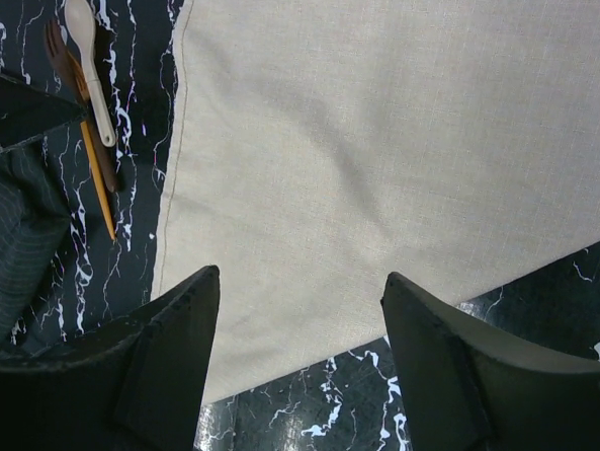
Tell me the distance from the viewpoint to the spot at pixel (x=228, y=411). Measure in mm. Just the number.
357
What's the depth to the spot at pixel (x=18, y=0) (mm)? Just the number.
401
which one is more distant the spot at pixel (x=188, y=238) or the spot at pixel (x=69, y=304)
spot at pixel (x=69, y=304)
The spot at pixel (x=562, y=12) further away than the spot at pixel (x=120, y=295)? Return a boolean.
False
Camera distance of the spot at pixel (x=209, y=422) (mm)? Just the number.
367
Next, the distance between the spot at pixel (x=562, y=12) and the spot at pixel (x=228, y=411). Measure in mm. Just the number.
379
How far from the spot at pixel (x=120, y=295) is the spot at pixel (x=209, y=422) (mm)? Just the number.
151
